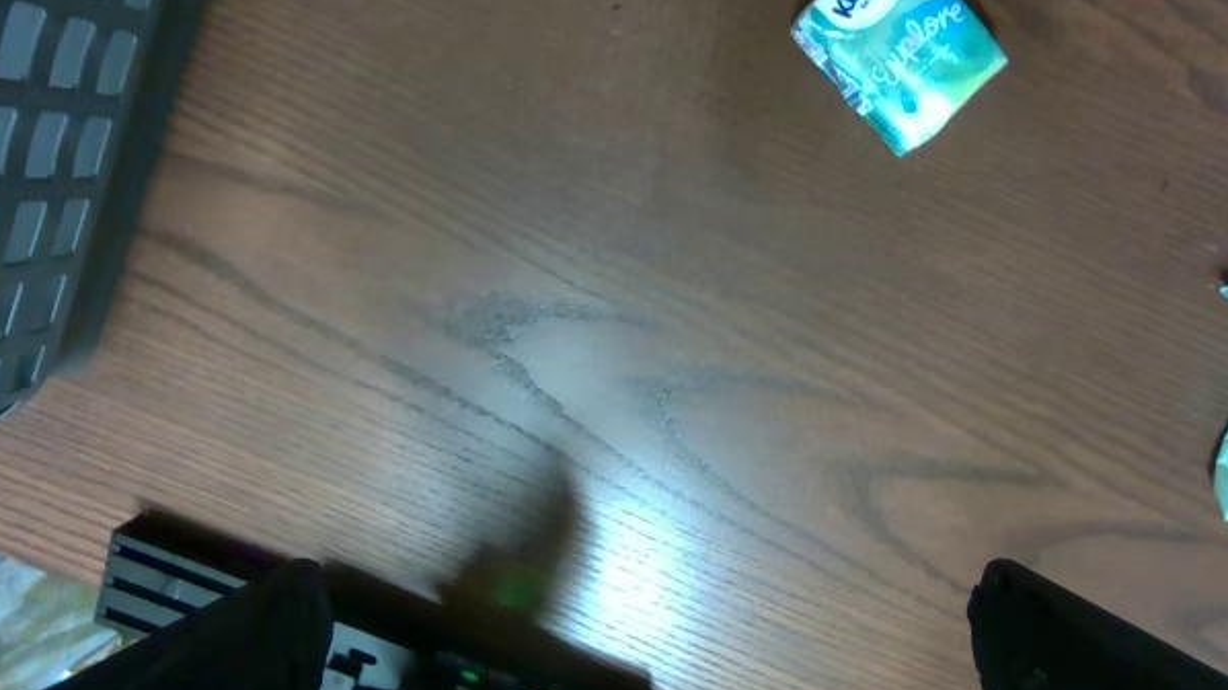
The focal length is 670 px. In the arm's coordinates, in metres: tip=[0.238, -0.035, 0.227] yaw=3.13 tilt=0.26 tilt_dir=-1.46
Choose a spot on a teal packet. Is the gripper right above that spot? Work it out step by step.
Teal packet: pixel (906, 52)
Going straight down, the gripper lands at: (656, 336)
Offset right in the picture ~ 0.100 m
Offset up in the picture ~ 0.125 m
Picture right, in the arm's axes = (cos(yaw), sin(yaw)) = (cos(3.13), sin(3.13)) = (-1.000, 0.012)
Picture up, in the arm's axes = (-sin(yaw), cos(yaw)) = (-0.012, -1.000)
Move = offset right * picture right + offset up * picture up = 0.100 * (-1.000, 0.012) + 0.125 * (-0.012, -1.000) = (-0.102, -0.124) m
Goal = tip + move = (0.238, -0.035) + (-0.102, -0.124) = (0.136, -0.159) m
Distance to move = sqrt((-0.102)**2 + (-0.124)**2) = 0.161 m
Lined up (within 0.02 m)? 0.161 >= 0.02, so no
